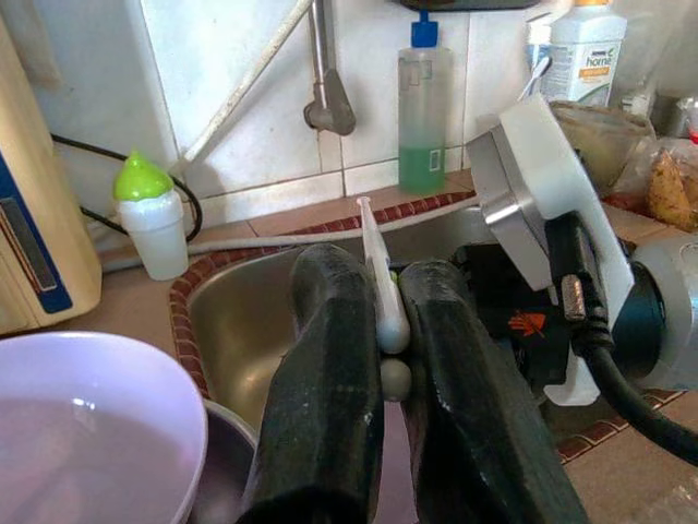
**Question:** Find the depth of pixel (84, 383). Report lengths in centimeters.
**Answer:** About 22.5 centimeters.

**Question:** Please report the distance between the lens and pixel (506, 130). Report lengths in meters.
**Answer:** About 0.130 meters.

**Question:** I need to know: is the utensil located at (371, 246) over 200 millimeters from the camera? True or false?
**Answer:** False.

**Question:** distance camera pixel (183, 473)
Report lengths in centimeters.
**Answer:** About 19.2 centimeters.

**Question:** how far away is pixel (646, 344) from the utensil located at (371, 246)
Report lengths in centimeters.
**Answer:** About 11.3 centimeters.

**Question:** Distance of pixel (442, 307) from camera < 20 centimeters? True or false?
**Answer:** True.

